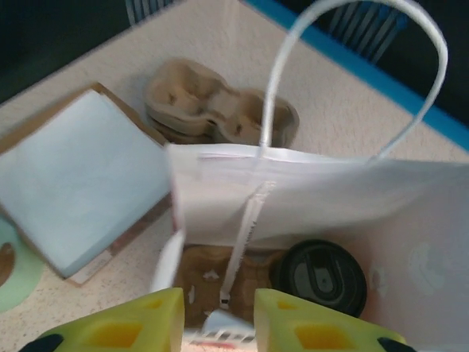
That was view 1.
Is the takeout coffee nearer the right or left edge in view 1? right
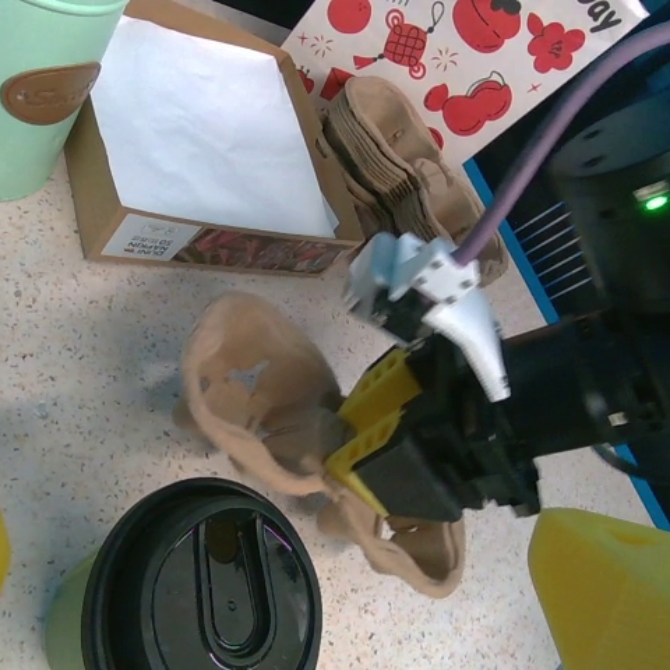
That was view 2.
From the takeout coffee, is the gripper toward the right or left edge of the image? right
